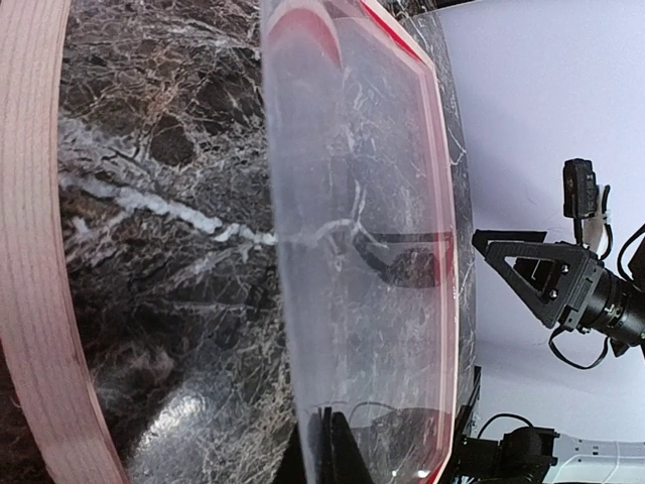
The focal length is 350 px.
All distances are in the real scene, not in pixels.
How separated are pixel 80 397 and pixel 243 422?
0.068 meters

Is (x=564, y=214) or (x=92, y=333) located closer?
(x=92, y=333)

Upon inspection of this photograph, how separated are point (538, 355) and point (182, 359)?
2.159 ft

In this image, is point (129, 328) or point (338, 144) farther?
point (338, 144)

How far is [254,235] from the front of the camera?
128 millimetres

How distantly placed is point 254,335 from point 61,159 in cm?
8.9

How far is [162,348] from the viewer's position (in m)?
0.094

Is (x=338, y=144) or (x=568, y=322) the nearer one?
(x=338, y=144)

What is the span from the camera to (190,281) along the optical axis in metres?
0.104

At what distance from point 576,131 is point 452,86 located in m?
0.238

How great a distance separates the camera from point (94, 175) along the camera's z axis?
78 millimetres

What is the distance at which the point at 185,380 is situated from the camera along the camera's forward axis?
100 millimetres

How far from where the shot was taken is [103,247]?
81 millimetres

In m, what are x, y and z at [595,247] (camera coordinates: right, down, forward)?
(0.247, 0.004, 0.234)

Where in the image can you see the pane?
(363, 252)

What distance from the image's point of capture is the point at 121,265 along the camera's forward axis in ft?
0.279

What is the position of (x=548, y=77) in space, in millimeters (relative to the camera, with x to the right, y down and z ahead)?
(408, -289, 457)

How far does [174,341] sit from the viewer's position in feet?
0.321
